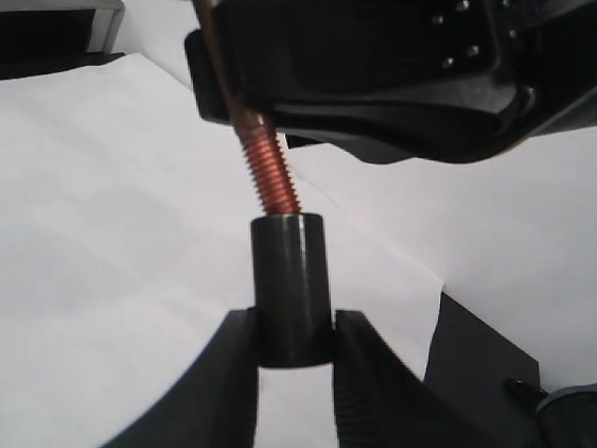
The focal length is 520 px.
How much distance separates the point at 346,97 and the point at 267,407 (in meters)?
0.38

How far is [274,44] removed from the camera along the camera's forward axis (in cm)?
11.8

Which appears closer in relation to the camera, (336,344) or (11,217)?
(336,344)

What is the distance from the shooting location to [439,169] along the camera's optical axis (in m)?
0.65

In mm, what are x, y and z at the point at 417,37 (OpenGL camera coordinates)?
(27, 43, -121)

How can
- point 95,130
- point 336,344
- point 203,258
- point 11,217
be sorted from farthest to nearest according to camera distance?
point 95,130, point 203,258, point 11,217, point 336,344

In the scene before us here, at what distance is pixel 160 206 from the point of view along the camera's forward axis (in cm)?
55.8

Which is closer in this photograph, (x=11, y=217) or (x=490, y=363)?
(x=11, y=217)

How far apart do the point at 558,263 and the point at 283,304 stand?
61.5 centimetres

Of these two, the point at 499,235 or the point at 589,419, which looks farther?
the point at 499,235

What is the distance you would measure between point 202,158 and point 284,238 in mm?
565

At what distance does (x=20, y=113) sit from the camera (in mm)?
553

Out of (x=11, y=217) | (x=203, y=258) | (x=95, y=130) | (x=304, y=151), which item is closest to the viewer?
(x=11, y=217)

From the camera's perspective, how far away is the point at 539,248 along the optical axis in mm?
642

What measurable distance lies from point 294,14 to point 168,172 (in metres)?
0.51

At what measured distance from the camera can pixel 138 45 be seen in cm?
76.8

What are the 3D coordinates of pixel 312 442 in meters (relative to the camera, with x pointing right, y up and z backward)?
(0.011, -0.181, -0.445)

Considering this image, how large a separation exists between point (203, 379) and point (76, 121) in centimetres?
57.6

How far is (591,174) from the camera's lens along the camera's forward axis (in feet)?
1.92

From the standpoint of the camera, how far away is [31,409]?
1.146 feet

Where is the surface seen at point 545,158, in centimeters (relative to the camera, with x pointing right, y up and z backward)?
(27.7, 7.4, -59.6)

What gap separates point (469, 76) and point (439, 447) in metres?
0.08

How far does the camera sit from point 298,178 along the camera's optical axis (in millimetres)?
730
